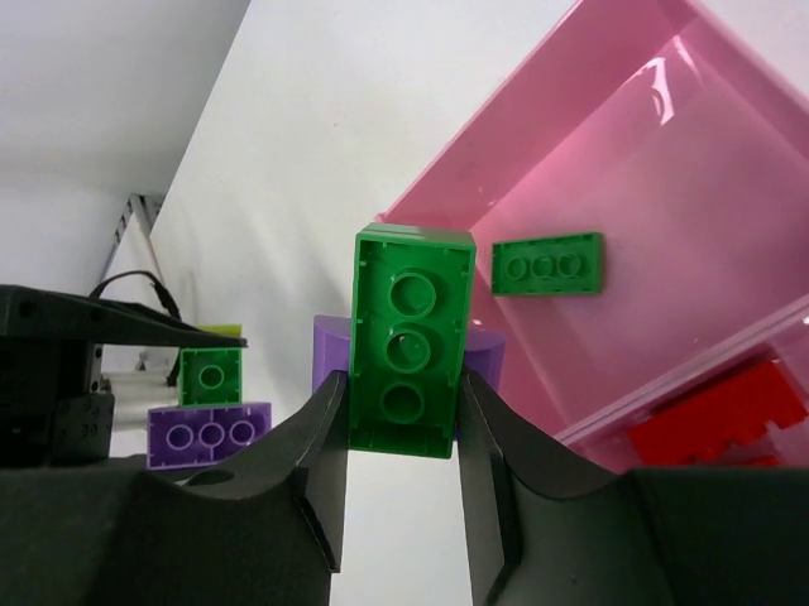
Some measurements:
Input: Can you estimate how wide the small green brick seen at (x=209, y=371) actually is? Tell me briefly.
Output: Around 3.2 cm across.
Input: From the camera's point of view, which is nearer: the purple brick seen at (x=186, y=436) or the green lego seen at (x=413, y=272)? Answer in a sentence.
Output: The green lego is closer to the camera.
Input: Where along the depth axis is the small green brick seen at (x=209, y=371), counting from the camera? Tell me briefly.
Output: About 27.5 cm.
